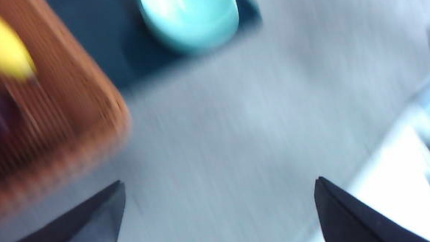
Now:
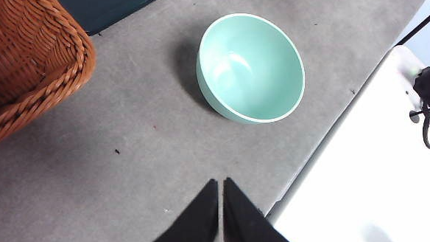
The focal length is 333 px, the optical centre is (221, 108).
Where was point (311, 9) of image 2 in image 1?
[328, 76]
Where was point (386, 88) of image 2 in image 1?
[404, 155]
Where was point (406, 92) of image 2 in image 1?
[425, 160]
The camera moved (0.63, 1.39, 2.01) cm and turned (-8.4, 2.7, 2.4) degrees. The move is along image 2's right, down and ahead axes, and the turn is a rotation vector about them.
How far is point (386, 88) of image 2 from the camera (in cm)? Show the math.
Same point in image 1: (404, 155)
Lens distortion: small
Corrected for the turn = (404, 155) rotated by (8.4, -2.7, -2.4) degrees = (383, 98)
Parallax in y = 98 - 88 = 10 px
Pixels from centre = 98 - 108 = -10 px
Depth = (focal length · move down - pixels from centre · move ahead) / parallax = (333 · 1.39 - (-10) · 2.01) / 10 = (462.87 - (-20.1)) / 10 = 482.97 / 10 = 48.3 cm
